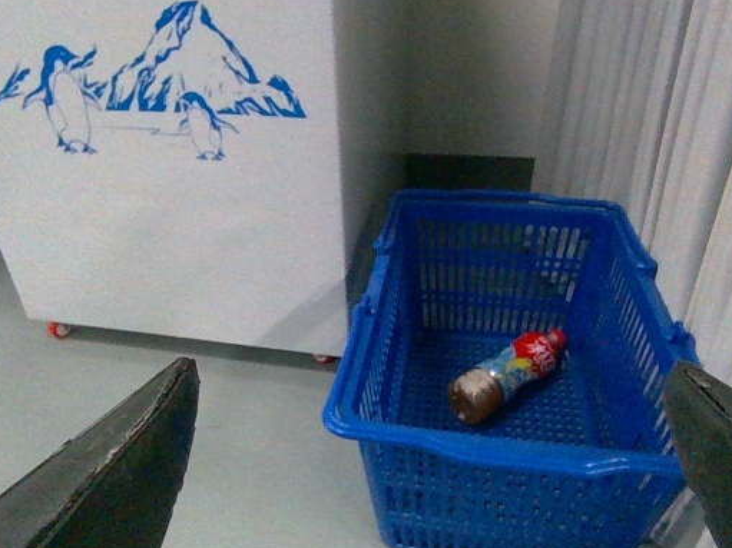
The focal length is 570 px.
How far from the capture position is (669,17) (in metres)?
0.569

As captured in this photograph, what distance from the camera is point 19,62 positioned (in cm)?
63.4

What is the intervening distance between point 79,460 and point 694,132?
1.918 feet

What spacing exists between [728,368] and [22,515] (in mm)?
526

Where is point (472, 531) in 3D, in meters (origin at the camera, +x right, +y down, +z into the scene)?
(0.107, 0.260, 0.581)

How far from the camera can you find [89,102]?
645 millimetres

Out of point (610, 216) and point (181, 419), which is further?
point (610, 216)

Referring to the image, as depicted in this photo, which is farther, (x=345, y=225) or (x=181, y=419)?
(x=345, y=225)

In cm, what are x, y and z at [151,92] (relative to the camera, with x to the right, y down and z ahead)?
(-23.7, -20.1, 62.5)

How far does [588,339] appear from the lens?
0.776m

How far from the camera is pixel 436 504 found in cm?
56.3

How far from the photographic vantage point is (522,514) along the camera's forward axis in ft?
1.795

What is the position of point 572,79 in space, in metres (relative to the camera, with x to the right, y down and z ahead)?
(0.356, -0.337, 0.961)

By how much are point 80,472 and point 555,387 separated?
79.4 centimetres

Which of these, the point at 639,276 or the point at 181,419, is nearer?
the point at 181,419

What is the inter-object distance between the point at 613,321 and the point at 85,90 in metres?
0.674

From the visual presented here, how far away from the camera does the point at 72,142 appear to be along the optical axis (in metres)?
0.679

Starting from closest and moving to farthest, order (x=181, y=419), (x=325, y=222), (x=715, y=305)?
1. (x=181, y=419)
2. (x=715, y=305)
3. (x=325, y=222)

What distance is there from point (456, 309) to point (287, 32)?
48.1 centimetres

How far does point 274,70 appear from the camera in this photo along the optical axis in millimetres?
590

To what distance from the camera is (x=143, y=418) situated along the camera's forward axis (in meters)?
0.083

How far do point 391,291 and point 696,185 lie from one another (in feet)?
1.158

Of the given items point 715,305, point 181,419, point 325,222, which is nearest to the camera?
point 181,419
